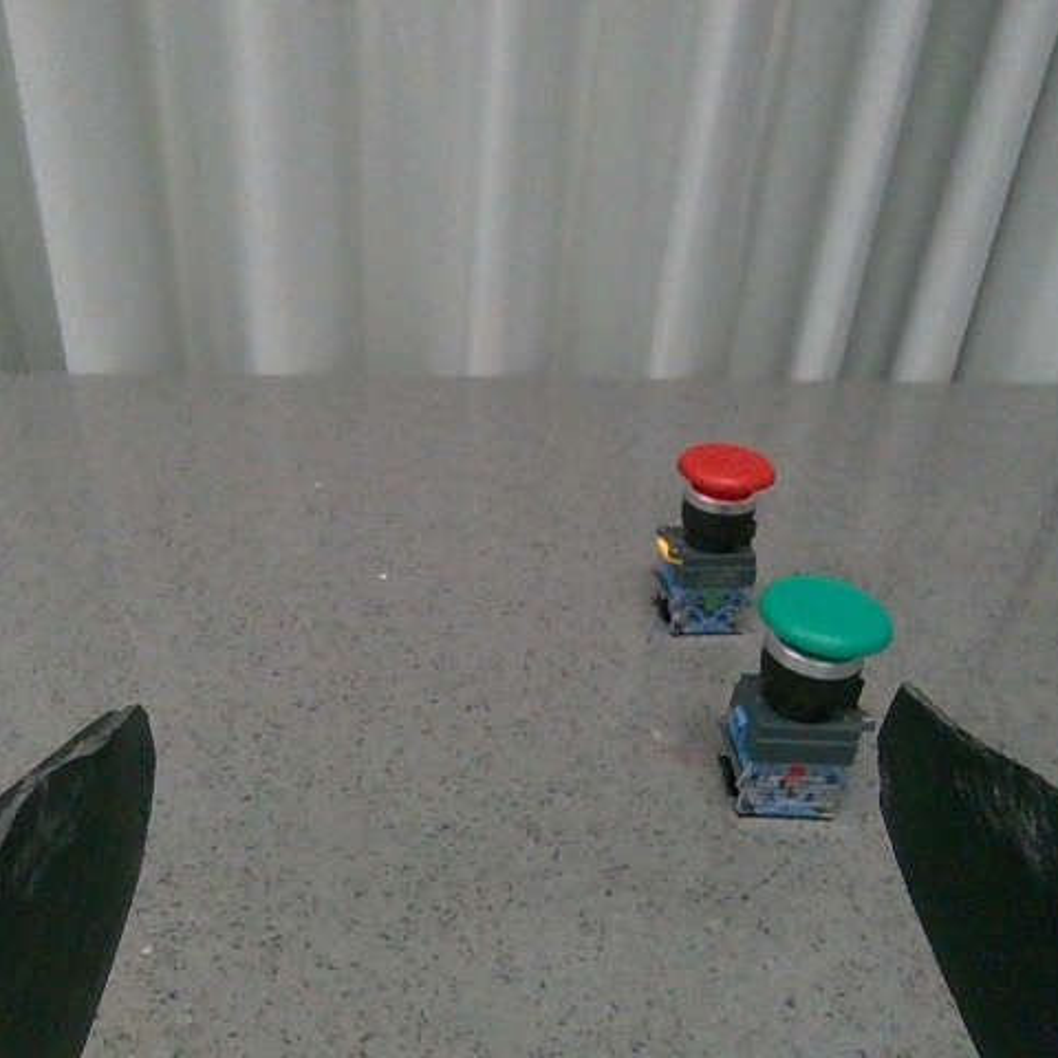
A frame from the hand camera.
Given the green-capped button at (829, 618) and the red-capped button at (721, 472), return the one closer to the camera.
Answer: green-capped button
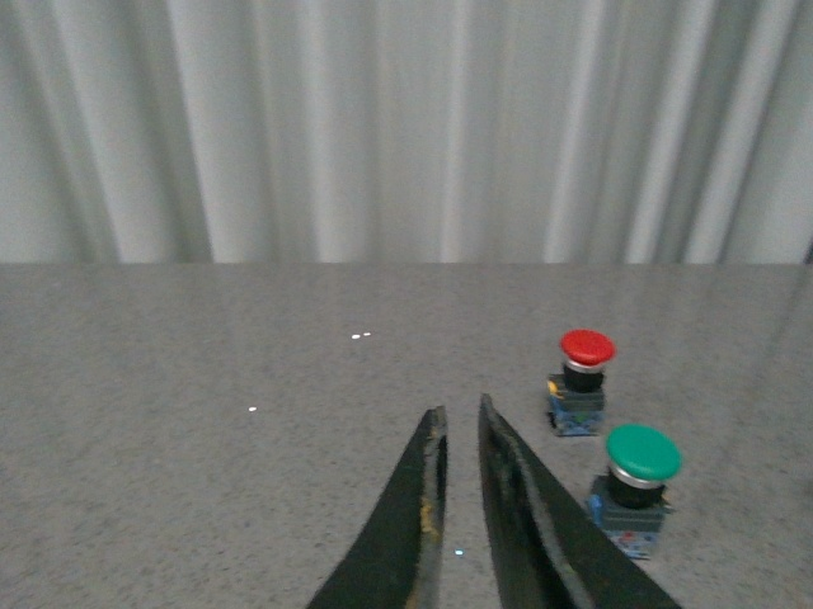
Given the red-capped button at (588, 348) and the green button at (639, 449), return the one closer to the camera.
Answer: green button
